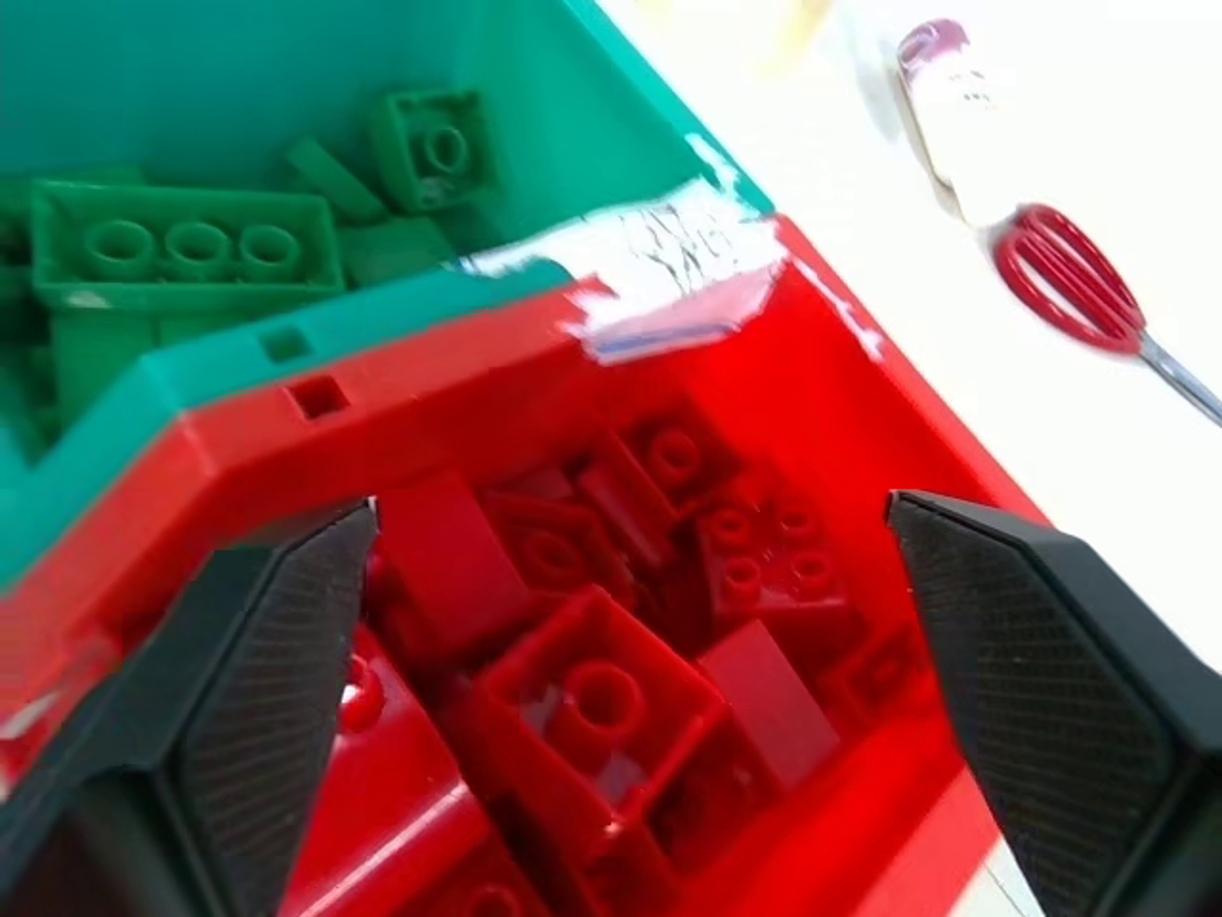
### If a loop walks image rows from top to bottom, which of the red block at pixel 455,572 or the green block at pixel 430,134 does it hit last?
the red block

### Which statement about distance from the camera is false: the green block at pixel 430,134 is nearer or the red block at pixel 455,572 is nearer?
the green block is nearer

